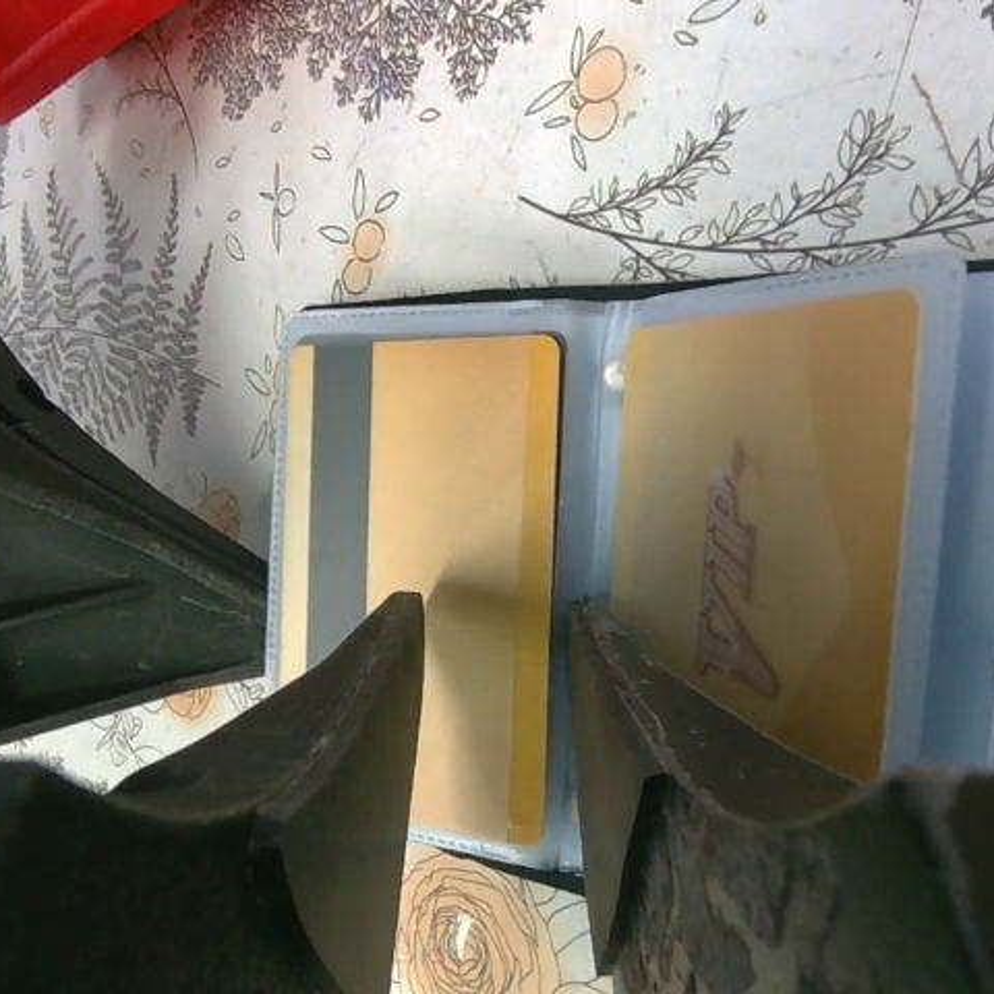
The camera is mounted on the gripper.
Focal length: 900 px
[request] For the gold card at 765,392 to come in line with the fixed gripper, does it have to move right?
[reply] No
[request] Holding the camera still, in which sideways direction must the wallet at 852,464 be moved to be centred in the image?
[reply] left
